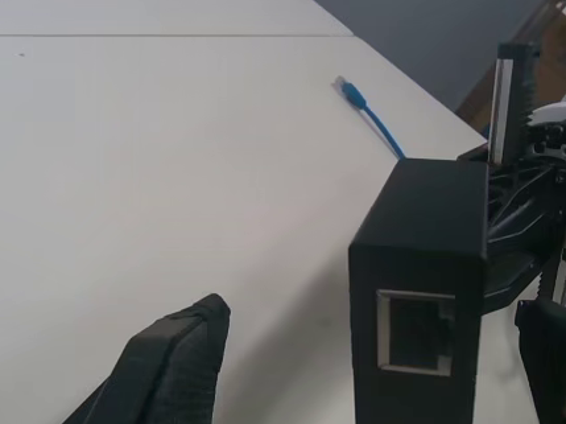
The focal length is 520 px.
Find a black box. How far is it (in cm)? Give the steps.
Position in the image: (417, 250)
Edge pixels: (353, 342), (478, 347)
Size in pixels = sqrt((478 - 353)**2 + (347 - 342)**2) = 125 px
Real size ~ 2.0 cm
Distance from the camera = focal length * real size / size in pixels = 520 * 2.0 / 125 = 8.3 cm
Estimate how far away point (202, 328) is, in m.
0.089
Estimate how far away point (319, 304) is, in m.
0.254
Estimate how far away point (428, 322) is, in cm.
8.2
